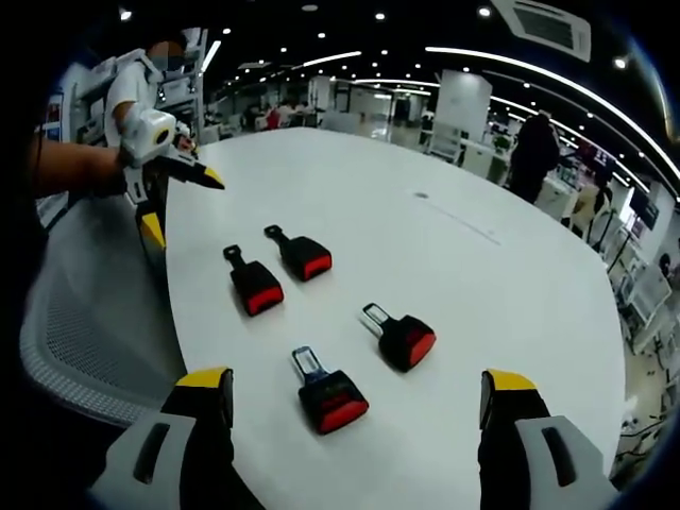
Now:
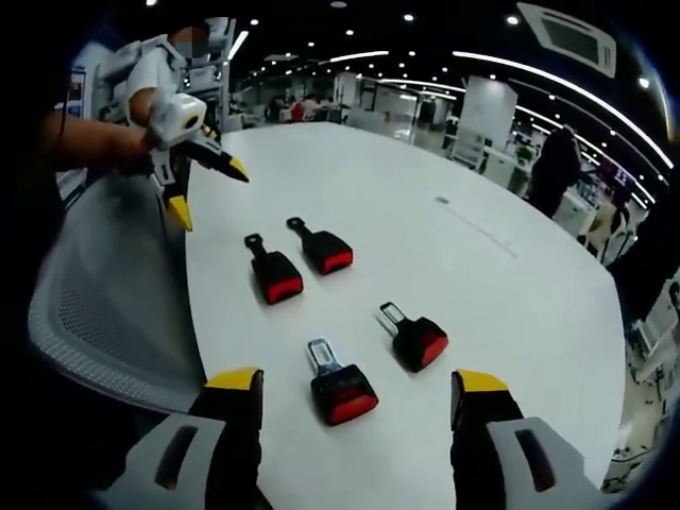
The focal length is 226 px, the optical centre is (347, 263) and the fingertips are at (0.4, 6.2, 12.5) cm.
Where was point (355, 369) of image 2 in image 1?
[341, 374]
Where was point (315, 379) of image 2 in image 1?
[302, 388]
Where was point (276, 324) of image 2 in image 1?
[259, 336]
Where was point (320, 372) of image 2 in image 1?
[307, 380]
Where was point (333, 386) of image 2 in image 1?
[320, 393]
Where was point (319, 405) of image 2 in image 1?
[308, 414]
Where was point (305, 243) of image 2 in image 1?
[283, 250]
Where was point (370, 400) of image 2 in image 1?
[359, 405]
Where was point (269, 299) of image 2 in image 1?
[250, 310]
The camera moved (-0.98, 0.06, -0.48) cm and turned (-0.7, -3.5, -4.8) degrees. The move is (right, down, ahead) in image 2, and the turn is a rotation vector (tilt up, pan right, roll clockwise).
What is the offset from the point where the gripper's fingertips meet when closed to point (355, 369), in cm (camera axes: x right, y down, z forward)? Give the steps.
Match in image 1: (341, 374)
Lens distortion: small
Without the rotation = (341, 374) rotated by (0.7, 3.5, 4.8) degrees = (346, 370)
Parallax in x = 346 − 355 = -9 px, too small to triangulate
Depth by eye ≈ 19.0 cm
Right of the camera ≈ 0.7 cm
Down from the camera ≈ 9.7 cm
Offset = (right, down, depth) − fingertips = (0.7, 9.7, 19.0) − (0.4, 6.2, 12.5) = (0.3, 3.5, 6.5) cm
Between the fingers? no
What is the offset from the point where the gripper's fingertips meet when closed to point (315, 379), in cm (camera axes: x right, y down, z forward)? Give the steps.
Match in image 1: (302, 388)
Lens distortion: too large to triangulate
Depth by eye ≈ 18.4 cm
Right of the camera ≈ -2.9 cm
Down from the camera ≈ 10.6 cm
Offset = (right, down, depth) − fingertips = (-2.9, 10.6, 18.4) − (0.4, 6.2, 12.5) = (-3.3, 4.4, 5.9) cm
Between the fingers? no
